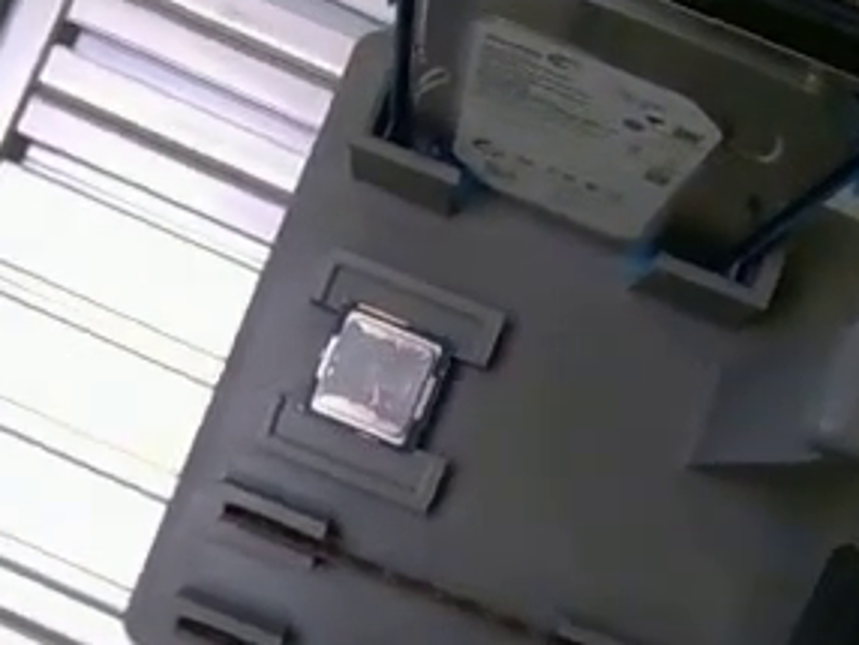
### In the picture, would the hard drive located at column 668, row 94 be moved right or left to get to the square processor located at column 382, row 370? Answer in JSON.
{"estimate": "left"}

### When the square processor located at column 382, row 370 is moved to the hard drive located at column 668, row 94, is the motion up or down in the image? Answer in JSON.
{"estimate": "up"}

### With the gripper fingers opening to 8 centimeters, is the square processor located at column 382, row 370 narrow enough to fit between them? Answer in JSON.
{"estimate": true}

